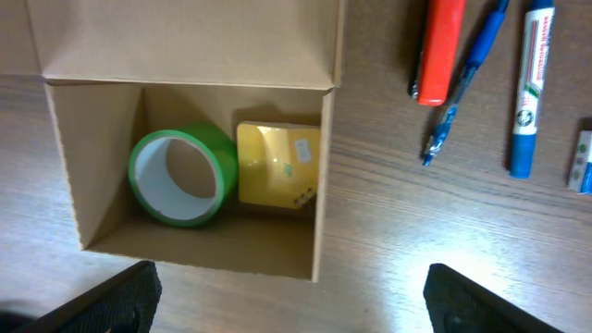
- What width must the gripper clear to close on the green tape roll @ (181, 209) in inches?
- 3.8 in.
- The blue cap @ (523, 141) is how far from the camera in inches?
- 9.7 in.
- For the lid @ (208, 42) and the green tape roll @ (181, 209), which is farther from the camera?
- The green tape roll.
